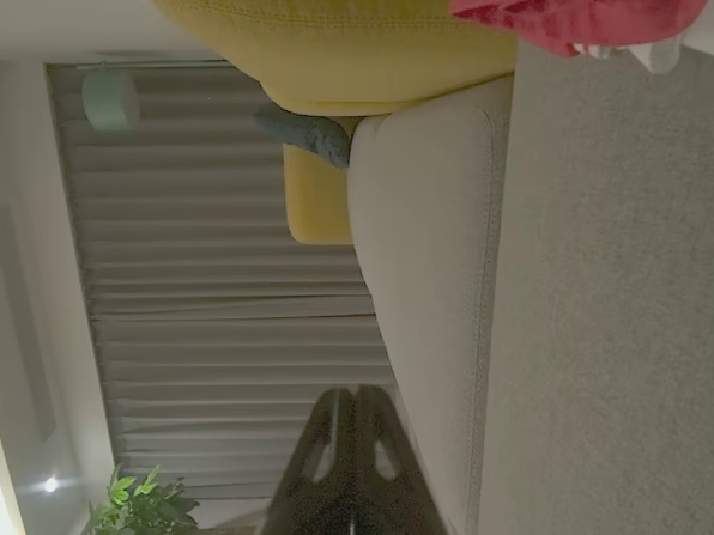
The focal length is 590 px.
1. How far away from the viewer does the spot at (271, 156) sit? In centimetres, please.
Around 372.5 centimetres.
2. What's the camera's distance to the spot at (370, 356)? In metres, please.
It's roughly 4.019 metres from the lens.
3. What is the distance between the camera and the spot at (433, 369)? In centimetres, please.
About 73.3 centimetres from the camera.
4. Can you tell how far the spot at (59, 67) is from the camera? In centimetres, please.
Estimated at 356.3 centimetres.
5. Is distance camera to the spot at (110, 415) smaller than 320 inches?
Yes.
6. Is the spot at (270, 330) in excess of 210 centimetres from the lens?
Yes.
